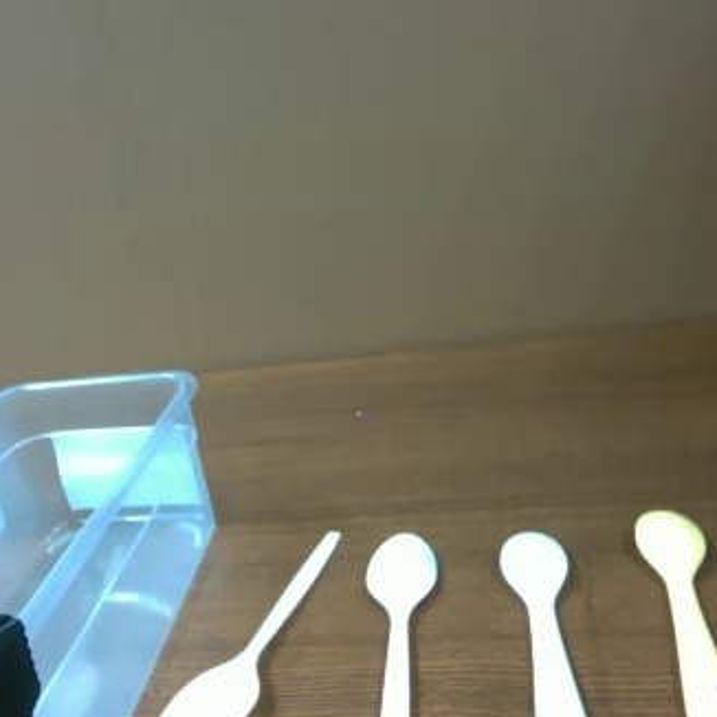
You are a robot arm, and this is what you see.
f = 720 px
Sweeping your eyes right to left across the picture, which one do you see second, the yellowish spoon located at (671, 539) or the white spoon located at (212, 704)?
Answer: The white spoon
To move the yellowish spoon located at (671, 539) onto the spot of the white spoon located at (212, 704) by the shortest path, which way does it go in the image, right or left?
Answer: Left
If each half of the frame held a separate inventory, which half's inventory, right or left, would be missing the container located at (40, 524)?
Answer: Right
